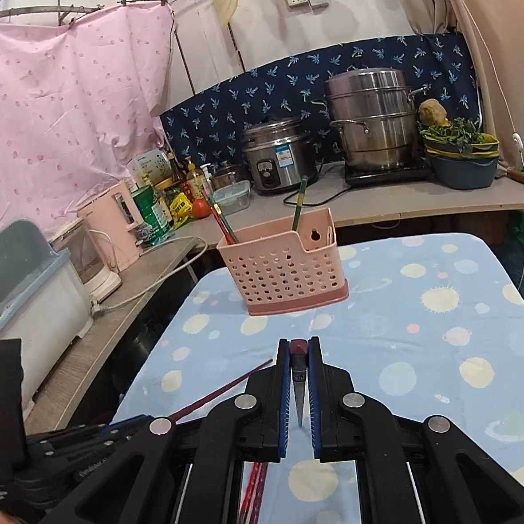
Query: To push the pink kettle at x=114, y=222 toward the rice cooker at x=278, y=155, which side of the pink kettle at x=114, y=222 does my hand go on, left or right, from the camera's view?
A: left
B: right
Result: A
Query: A curtain drawn across the picture starting from the left side would cover which first, the pink kettle at x=114, y=222 or the rice cooker at x=278, y=155?
A: the rice cooker
B: the pink kettle
Result: B
